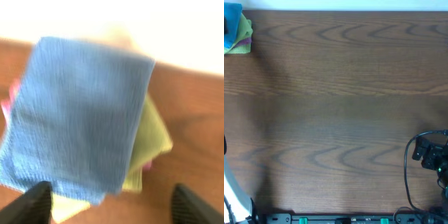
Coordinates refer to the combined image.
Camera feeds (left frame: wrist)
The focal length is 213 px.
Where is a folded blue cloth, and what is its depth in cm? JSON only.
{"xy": [79, 117], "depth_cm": 20.2}
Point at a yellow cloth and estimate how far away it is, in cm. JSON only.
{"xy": [151, 140], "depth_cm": 22.2}
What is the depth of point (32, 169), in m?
0.182
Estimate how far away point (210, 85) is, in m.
0.342
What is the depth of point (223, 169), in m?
0.299
